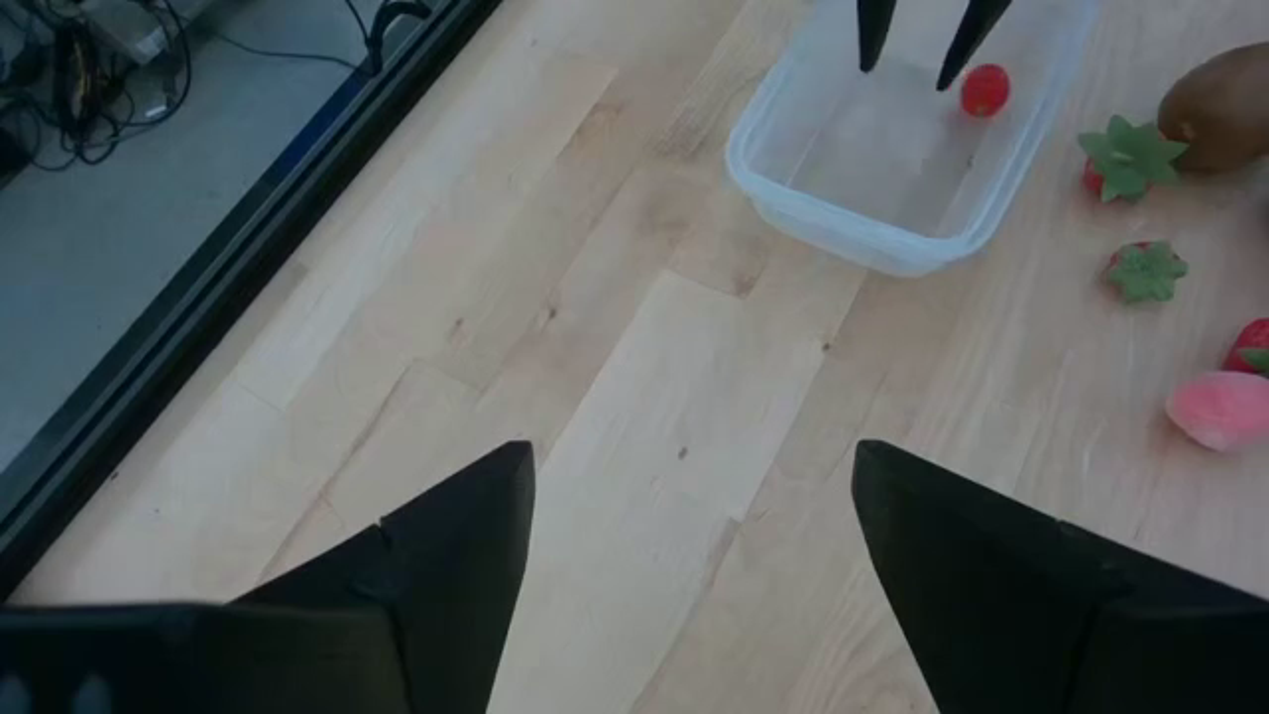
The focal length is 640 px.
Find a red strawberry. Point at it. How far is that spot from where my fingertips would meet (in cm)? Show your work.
Where the fingertips would meet: pixel (699, 475), depth ≈ 11.0 cm
Red strawberry: pixel (984, 88), depth ≈ 32.4 cm
Forward = object depth - fingertip depth = 32.4 - 11.0 = 21.4 cm
Right of the fingertips ≈ 16.5 cm
Down from the fingertips ≈ -15.9 cm
Straight-line distance = √(forward² + right² + down²) = √(21.4² + 16.5² + (-15.9)²) = 31.4 cm
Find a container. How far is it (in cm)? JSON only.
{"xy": [875, 171], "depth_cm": 33.9}
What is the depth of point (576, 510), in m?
0.292
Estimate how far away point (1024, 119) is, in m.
0.337
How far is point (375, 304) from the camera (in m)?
0.354
